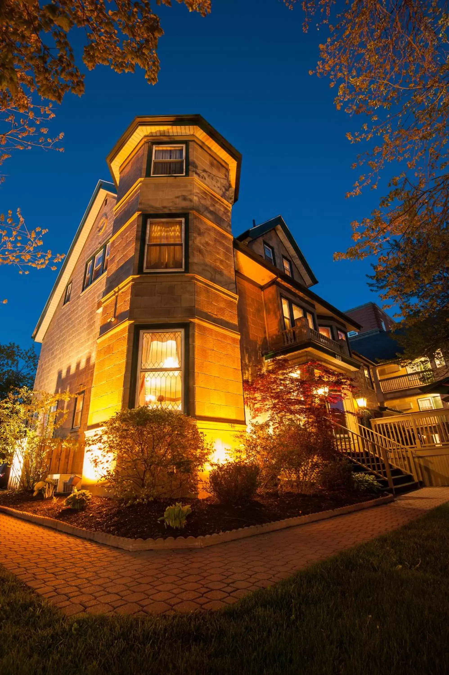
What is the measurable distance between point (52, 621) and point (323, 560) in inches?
99.0

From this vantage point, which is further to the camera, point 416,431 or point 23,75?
point 416,431

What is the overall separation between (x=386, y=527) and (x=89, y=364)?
1048 centimetres

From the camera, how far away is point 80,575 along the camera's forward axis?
10.6 ft

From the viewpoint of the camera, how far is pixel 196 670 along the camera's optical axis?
1.70 meters

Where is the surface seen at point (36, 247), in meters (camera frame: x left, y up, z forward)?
(3.68, 1.77, 6.43)

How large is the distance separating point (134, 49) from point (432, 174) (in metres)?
5.12

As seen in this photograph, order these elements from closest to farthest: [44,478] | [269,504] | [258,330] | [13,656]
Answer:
[13,656], [269,504], [44,478], [258,330]

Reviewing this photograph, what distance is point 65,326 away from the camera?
628 inches

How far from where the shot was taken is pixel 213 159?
12117 millimetres

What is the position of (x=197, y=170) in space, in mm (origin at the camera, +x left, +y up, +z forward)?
(929, 5688, 11195)

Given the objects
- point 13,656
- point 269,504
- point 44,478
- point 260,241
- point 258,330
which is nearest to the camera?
point 13,656

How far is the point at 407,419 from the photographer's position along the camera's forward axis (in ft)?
40.1

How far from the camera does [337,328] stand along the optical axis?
19750 millimetres

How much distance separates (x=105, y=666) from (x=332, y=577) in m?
1.99

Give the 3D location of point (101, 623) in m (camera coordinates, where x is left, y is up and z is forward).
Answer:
(0.82, -1.91, 2.20)

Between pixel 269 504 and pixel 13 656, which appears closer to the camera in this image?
pixel 13 656

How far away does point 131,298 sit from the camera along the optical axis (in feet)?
29.7

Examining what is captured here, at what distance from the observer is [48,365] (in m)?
16.5

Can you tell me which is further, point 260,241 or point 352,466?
point 260,241

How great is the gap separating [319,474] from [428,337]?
10684 mm

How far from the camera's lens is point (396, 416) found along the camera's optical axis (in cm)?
1247

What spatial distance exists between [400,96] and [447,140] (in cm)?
114
